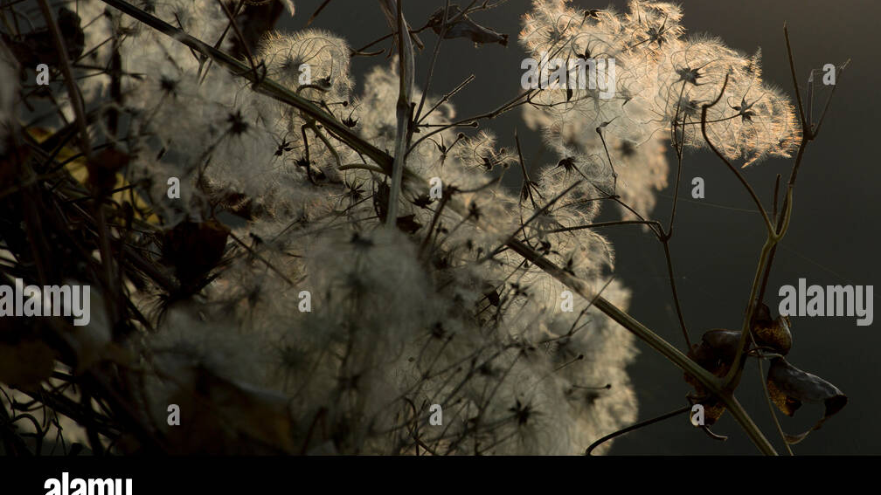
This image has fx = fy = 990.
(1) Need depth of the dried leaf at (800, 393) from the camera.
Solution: 0.458 meters
